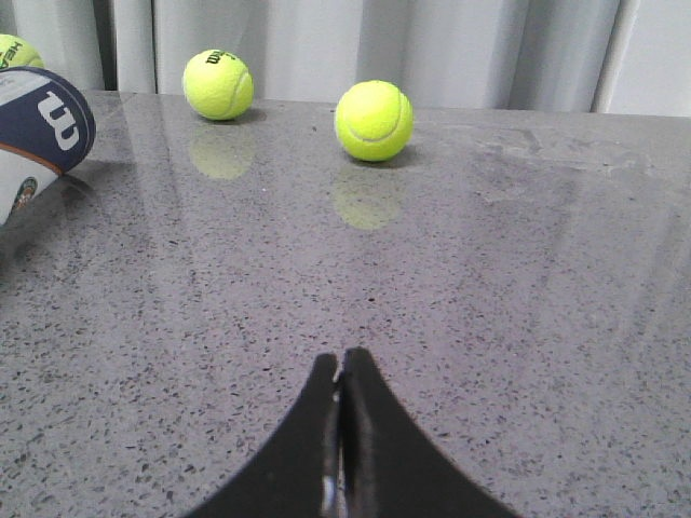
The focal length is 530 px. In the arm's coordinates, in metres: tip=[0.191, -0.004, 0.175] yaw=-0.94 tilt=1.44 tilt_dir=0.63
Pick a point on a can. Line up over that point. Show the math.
Can: pixel (46, 118)
Going straight down, the gripper lands: below the image
Offset right in the image ≈ -0.186 m
Offset up in the image ≈ 0.241 m
Image right, in the arm's axes = (cos(yaw), sin(yaw)) = (cos(-0.94), sin(-0.94)) = (0.590, -0.808)
Image up, in the arm's axes = (-sin(yaw), cos(yaw)) = (0.808, 0.590)
Move = offset right × image right + offset up × image up = -0.186 × (0.590, -0.808) + 0.241 × (0.808, 0.590) = (0.085, 0.292) m
New position = tip + move = (0.191, -0.004) + (0.085, 0.292) = (0.276, 0.288) m
Distance to move = √(0.085² + 0.292²) = 0.304 m
Lined up before moving (within 0.02 m)? 0.304 ≥ 0.02, so no
